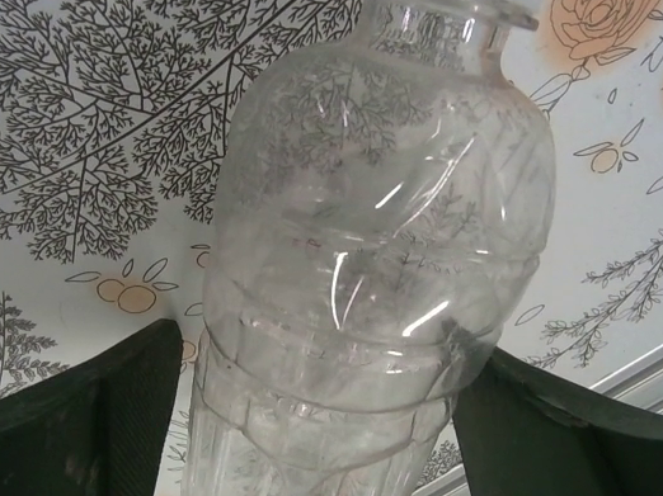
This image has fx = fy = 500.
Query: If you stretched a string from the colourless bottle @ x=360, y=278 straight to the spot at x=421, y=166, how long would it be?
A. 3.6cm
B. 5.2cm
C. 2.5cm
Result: C.
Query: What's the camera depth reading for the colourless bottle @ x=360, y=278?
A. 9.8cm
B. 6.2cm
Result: A.
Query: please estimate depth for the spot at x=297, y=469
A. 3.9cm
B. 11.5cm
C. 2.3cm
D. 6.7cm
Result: B.
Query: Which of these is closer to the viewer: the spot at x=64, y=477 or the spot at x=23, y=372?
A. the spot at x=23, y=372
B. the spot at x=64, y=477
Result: B.
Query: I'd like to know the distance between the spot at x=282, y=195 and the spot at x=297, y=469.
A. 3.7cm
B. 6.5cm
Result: B.
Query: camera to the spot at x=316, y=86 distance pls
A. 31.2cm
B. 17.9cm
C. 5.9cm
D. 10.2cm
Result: D.
